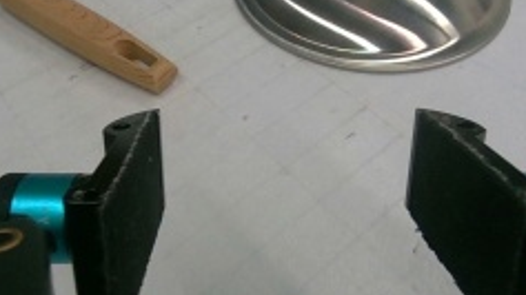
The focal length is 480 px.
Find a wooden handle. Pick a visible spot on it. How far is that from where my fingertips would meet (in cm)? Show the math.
Where the fingertips would meet: at (274, 165), depth ~ 11.2 cm
Wooden handle: at (92, 36), depth ~ 22.3 cm
Ahead = object depth - fingertip depth = 22.3 - 11.2 = 11.1 cm
Right of the fingertips ~ -7.6 cm
Down from the fingertips ~ -5.2 cm
Distance = sqrt(ahead**2 + right**2 + down**2) = sqrt(11.1**2 + (-7.6)**2 + (-5.2)**2) = 14.4 cm
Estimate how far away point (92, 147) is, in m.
0.202
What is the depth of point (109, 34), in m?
0.223
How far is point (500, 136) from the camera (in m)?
0.194
